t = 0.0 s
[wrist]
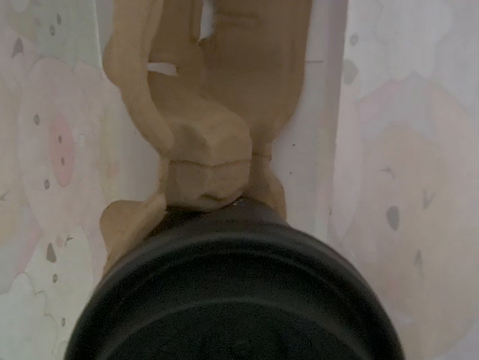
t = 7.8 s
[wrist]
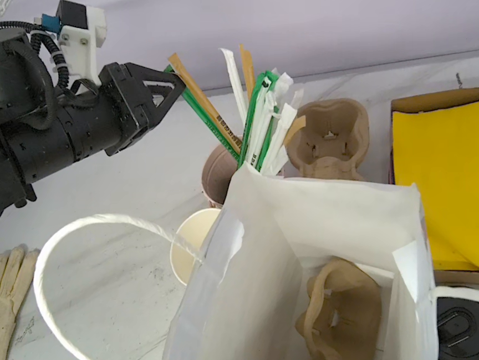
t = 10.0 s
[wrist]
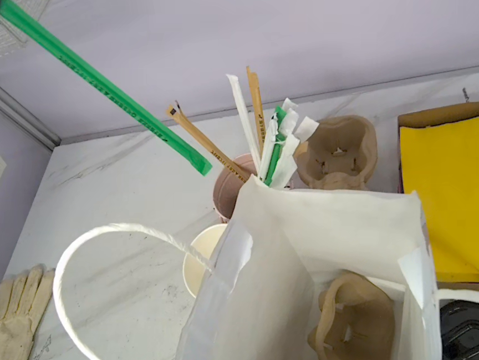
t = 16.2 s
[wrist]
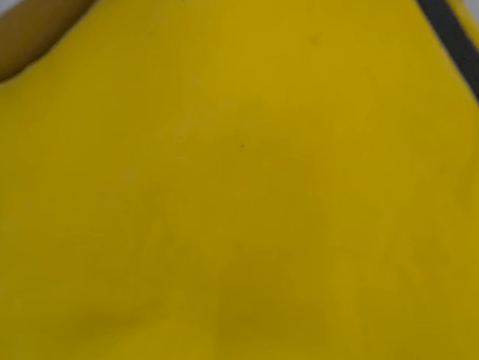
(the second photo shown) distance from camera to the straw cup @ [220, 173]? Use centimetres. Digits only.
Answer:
48.8
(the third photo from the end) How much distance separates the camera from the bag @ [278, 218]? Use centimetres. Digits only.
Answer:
33.7
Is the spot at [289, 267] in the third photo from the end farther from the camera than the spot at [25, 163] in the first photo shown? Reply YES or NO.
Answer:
YES
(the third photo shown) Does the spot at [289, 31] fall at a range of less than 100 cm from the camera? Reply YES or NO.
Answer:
YES
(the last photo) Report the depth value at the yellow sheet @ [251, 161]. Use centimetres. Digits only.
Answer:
13.8
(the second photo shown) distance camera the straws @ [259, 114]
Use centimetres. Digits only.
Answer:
38.3
